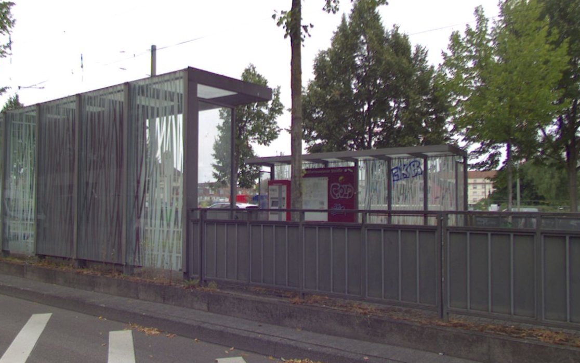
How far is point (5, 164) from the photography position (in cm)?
903

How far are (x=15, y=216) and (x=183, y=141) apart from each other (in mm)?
4562

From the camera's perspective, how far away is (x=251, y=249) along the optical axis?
19.2ft

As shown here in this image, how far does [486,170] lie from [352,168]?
37.1ft

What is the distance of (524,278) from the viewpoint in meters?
4.32

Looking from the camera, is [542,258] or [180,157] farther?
[180,157]

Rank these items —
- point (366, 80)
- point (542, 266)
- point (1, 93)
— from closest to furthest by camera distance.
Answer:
point (542, 266) → point (1, 93) → point (366, 80)

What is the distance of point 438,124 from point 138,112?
24.2 metres

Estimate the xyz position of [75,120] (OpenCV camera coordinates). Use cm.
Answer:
(-347, -96, 802)

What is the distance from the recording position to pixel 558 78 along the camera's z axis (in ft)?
49.4

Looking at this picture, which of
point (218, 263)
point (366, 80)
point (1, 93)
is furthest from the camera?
point (366, 80)

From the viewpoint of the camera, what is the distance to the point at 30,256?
9.40 meters

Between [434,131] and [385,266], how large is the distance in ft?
78.8

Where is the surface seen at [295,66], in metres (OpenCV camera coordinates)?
(0.05, -1.28, 6.05)

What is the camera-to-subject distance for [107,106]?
7614 mm

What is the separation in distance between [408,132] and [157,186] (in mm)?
22901

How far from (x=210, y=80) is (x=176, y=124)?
72cm

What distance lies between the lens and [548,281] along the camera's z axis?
428 cm

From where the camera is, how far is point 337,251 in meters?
5.28

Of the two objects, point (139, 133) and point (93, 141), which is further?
point (93, 141)

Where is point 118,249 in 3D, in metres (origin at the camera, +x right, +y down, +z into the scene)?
(-2.50, 0.97, 7.30)

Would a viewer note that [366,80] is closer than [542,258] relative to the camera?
No

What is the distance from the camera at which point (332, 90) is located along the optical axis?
29.5 metres
